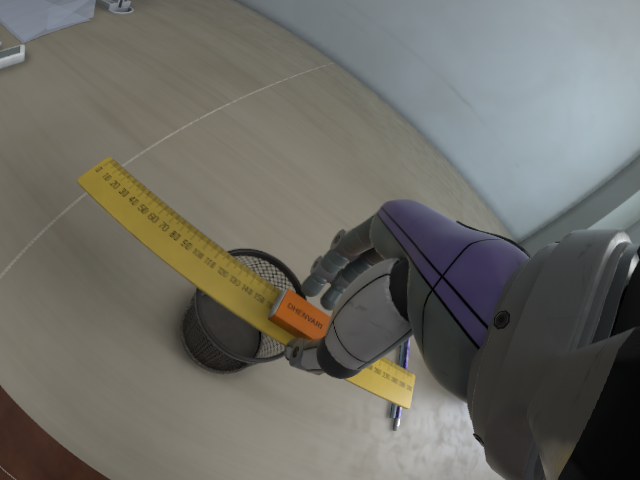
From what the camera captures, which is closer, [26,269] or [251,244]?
[26,269]

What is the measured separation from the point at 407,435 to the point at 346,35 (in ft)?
3.806

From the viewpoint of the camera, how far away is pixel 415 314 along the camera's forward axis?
0.073 m

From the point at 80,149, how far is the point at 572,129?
1.434 meters

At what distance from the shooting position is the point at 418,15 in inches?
28.04

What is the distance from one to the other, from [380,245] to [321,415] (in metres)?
0.231

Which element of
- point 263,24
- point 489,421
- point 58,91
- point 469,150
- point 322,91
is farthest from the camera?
point 469,150

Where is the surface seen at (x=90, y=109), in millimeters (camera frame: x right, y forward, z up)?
(-320, 265, 182)

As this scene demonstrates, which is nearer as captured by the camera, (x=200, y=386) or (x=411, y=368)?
(x=200, y=386)

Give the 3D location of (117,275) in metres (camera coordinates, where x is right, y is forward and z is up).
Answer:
(-0.190, 0.213, -0.033)

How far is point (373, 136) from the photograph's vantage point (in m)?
0.699

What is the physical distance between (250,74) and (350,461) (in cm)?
70.1

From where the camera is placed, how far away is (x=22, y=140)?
0.607ft

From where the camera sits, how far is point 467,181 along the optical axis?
3.509 ft

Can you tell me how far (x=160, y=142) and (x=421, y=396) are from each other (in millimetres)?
506

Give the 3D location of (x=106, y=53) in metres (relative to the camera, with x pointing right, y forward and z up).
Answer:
(-0.393, 0.323, 0.343)

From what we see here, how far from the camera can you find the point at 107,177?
0.501 ft

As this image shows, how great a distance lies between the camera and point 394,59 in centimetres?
85.4

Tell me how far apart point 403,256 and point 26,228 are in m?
0.328

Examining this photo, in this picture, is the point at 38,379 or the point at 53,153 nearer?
the point at 38,379

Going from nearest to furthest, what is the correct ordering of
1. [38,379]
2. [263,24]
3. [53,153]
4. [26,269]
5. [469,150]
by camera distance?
[38,379] → [26,269] → [53,153] → [263,24] → [469,150]

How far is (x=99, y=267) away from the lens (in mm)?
204

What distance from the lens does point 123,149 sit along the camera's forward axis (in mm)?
275
